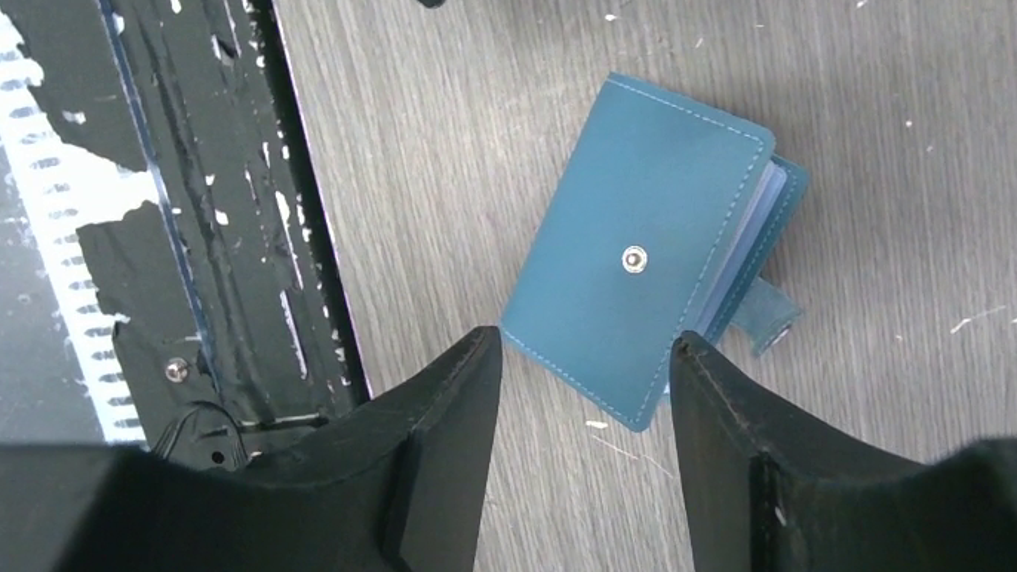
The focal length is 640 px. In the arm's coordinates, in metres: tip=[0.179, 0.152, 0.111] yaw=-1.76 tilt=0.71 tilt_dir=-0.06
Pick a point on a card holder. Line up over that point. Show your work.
Card holder: pixel (635, 242)
Going straight down, the gripper lands at: (603, 290)
Gap right in the image ≈ 0.010 m
Gap up in the image ≈ 0.016 m
Image right, in the arm's axes = (cos(yaw), sin(yaw)) = (cos(-1.76), sin(-1.76)) = (-0.188, -0.982)
Image up, in the arm's axes = (-sin(yaw), cos(yaw)) = (0.982, -0.188)
Move = gap right · image right + gap up · image up = 0.010 · (-0.188, -0.982) + 0.016 · (0.982, -0.188) = (0.014, -0.013) m
New position = tip + move = (0.179, 0.152) + (0.014, -0.013) = (0.193, 0.139) m
Length of the move = √(0.014² + (-0.013)²) = 0.019 m
Lined up already (within 0.02 m)? 0.019 < 0.02, so yes
